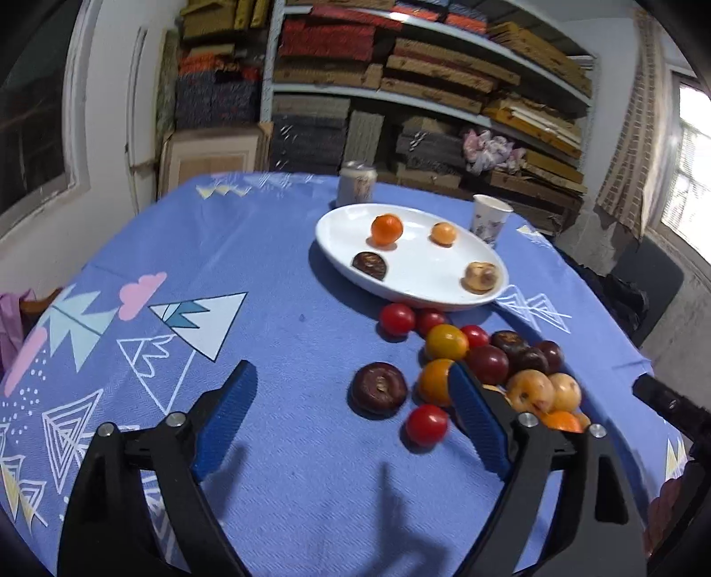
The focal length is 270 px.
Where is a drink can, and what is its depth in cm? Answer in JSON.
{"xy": [359, 177], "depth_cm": 43.0}
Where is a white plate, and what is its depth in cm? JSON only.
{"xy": [425, 273], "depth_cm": 33.6}
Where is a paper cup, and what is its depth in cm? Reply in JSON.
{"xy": [489, 217], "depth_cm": 41.3}
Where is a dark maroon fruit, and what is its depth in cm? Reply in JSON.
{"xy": [378, 389], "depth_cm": 18.3}
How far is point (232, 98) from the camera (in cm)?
110.4
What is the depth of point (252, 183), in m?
0.56
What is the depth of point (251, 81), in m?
1.06
